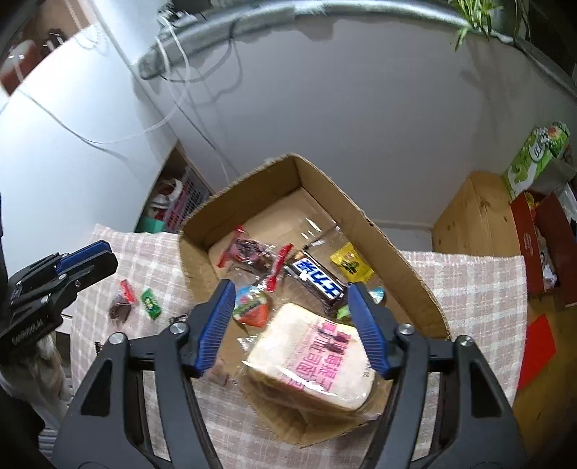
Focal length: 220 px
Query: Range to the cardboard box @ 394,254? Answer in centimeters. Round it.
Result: It's 17 centimeters away.
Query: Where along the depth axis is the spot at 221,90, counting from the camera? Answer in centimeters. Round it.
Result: 46 centimeters from the camera.
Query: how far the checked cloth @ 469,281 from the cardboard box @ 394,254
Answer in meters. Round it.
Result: Close to 0.13 meters.
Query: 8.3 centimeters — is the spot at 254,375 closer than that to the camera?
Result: nope
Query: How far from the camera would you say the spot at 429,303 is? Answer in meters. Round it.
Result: It's 0.15 meters away.
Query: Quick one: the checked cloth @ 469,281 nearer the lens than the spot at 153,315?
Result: yep
